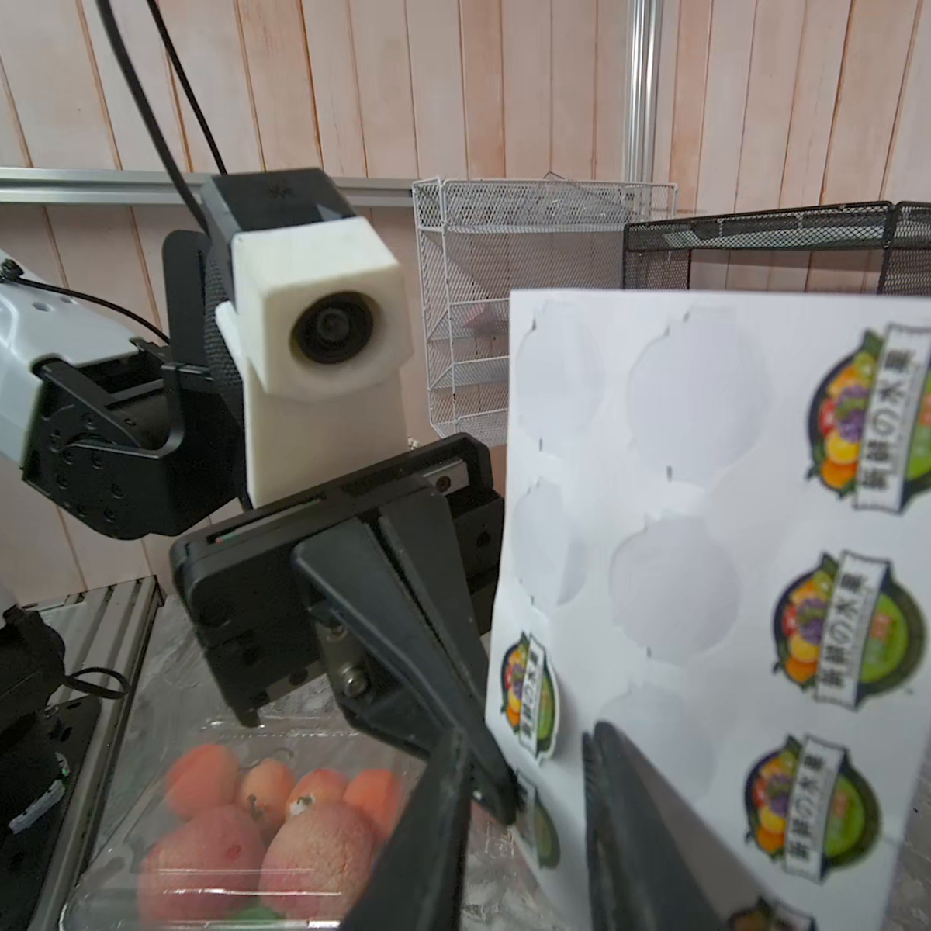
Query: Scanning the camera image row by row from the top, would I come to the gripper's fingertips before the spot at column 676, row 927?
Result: Yes.
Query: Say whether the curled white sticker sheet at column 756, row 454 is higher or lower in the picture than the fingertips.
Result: Higher.
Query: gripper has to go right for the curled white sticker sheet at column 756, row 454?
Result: Yes.
